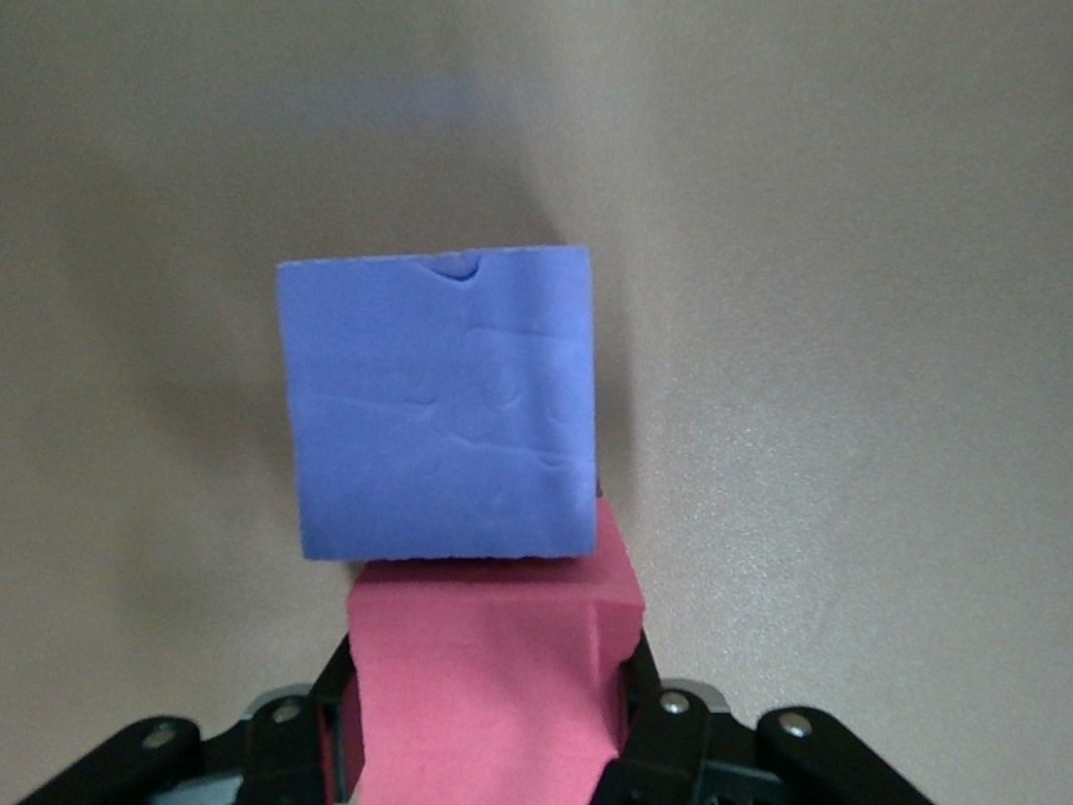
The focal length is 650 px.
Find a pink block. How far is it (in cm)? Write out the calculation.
Location: (487, 658)
Edges: (355, 665), (633, 650)
Size in pixels = √((633 - 355)² + (665 - 650)²) = 278 px
Physical size ≈ 5.6 cm
Depth = focal length · physical size / size in pixels = 650 · 5.6 / 278 = 13.1 cm
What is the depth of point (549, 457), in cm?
12.4
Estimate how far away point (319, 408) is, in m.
0.12
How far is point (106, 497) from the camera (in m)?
0.19
